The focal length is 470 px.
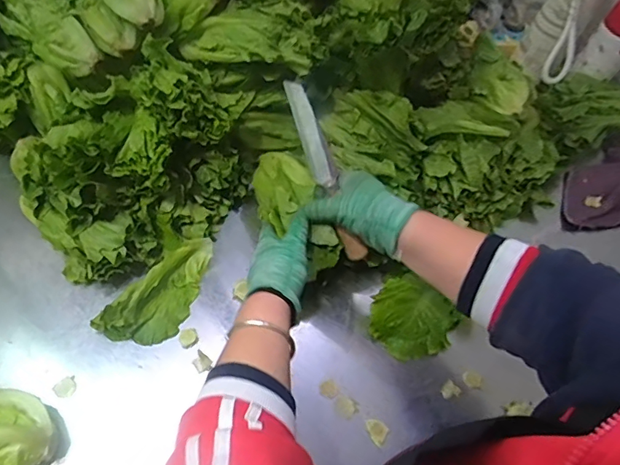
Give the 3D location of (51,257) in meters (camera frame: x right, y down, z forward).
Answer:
(-0.322, 0.030, 0.547)

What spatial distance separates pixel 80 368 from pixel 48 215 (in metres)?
0.185

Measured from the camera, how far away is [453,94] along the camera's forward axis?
0.779 metres

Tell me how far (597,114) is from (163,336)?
71.0 centimetres

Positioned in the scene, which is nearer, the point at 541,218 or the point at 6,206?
the point at 6,206

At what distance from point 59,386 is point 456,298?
422 mm

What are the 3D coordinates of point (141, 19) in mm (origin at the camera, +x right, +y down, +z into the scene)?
(-192, -239, 526)

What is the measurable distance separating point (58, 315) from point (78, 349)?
0.050 meters

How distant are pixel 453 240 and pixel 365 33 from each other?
30.2 centimetres

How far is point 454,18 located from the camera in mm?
719

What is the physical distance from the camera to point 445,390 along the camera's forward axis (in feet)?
1.811

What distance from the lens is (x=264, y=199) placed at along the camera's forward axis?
1.925 feet

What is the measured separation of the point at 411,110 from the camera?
67.5cm

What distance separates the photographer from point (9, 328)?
0.501 metres

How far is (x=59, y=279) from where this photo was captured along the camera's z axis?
535 millimetres

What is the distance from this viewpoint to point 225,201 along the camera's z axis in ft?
2.025

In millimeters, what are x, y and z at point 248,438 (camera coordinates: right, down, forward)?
(-40, 133, 293)

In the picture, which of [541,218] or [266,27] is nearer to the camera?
[266,27]

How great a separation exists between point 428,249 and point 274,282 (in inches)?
6.08

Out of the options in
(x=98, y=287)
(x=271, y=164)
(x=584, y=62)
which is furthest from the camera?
(x=584, y=62)

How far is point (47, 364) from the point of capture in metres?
0.487

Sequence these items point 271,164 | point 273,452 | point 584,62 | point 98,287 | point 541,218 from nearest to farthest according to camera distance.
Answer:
point 273,452
point 98,287
point 271,164
point 541,218
point 584,62

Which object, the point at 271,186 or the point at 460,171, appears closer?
the point at 271,186
